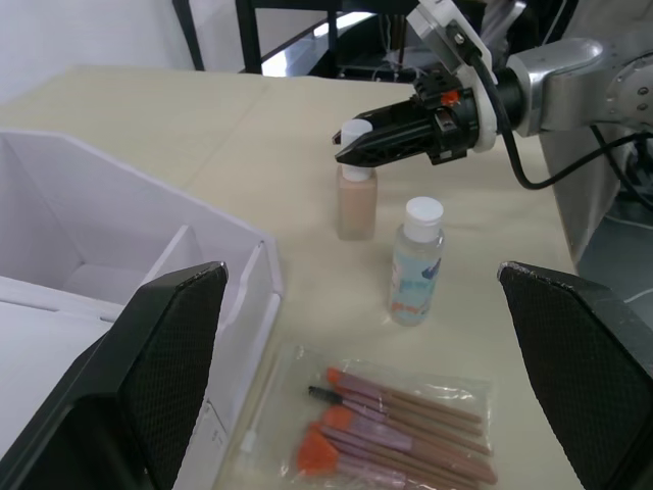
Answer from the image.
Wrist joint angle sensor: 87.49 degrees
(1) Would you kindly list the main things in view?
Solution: Two bottles, a bag of brushes, a white box, a table, a robot arm and gripper fingers.
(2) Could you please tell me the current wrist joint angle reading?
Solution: The wrist joint angle reading is 87.49 degrees.
(3) What depth does the camera see the beige bottle at (356, 195) at? Use a full sentence.
Solution: Looking through the camera, the beige bottle at (356, 195) is about 33.4 cm away.
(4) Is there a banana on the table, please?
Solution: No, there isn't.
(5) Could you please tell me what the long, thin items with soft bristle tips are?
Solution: They are brushes in a clear plastic bag.
(6) I want to know how far the surface at (264, 359) is from the camera. Use a full sentence.
Solution: In this image, the depth of the surface at (264, 359) is roughly 28.9 cm.
